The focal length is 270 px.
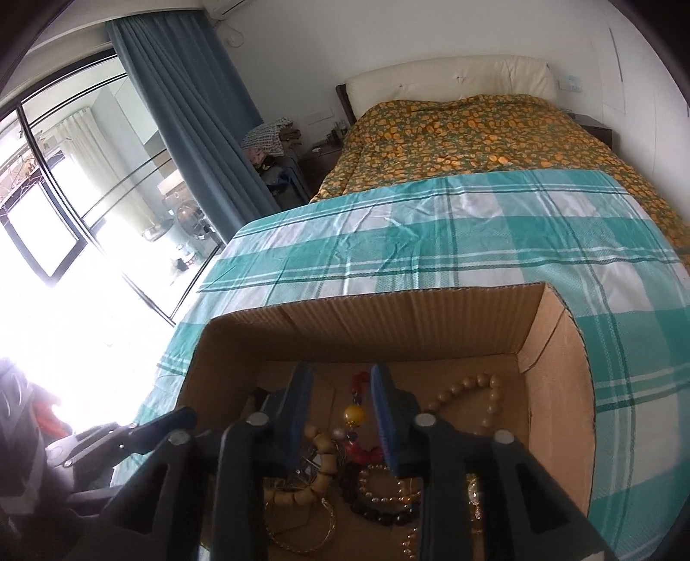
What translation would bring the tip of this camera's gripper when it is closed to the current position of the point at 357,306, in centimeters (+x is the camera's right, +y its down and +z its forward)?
(1.1, -3.1, 5.4)

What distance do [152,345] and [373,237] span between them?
1899 millimetres

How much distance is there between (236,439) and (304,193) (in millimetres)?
2324

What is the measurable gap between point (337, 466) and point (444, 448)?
0.151 m

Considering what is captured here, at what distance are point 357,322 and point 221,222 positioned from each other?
1.661 meters

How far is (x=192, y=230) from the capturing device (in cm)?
213.5

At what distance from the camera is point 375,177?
1206 mm

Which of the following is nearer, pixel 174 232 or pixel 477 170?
pixel 477 170

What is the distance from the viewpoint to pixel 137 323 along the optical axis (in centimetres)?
164.9

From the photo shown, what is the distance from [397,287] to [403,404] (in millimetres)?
224

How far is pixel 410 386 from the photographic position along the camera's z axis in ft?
0.714

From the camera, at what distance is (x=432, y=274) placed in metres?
0.294

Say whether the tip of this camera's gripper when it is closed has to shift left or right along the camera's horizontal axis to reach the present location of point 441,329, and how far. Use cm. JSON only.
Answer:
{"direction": "right", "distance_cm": 7.4}

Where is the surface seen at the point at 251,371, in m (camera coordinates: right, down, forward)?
(-0.099, 0.081, 0.277)

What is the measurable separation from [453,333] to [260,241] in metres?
0.448

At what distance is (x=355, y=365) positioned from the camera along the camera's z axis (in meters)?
0.252

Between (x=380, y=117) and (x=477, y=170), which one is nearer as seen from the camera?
(x=477, y=170)

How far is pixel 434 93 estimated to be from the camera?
4.495 ft

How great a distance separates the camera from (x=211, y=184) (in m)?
1.395

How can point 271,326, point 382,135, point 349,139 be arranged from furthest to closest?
1. point 349,139
2. point 382,135
3. point 271,326

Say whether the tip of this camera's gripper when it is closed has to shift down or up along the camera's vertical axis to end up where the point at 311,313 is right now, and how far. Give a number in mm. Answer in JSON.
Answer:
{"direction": "up", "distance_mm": 26}

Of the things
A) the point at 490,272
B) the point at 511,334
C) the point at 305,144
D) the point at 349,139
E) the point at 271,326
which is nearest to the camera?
the point at 511,334

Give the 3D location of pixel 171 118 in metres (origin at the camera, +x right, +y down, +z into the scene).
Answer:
(-1.005, -1.076, 1.061)

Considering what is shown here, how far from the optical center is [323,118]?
1.912m

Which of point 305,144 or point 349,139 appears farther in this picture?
point 305,144

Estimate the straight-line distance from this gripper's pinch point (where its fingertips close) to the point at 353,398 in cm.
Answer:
11.3

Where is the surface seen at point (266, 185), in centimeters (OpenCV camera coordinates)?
(-54.9, -84.8, 180.8)
